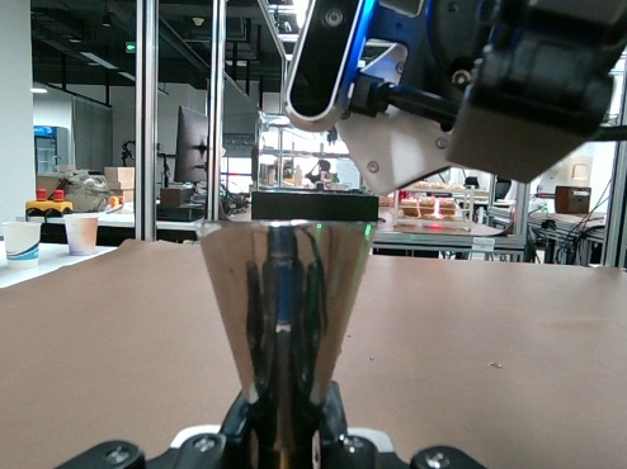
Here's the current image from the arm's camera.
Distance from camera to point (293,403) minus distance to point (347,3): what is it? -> Approximately -7 cm
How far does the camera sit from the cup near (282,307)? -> Approximately 11 cm
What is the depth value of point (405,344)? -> Approximately 58 cm
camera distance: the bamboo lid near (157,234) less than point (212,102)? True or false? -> Bamboo lid not found
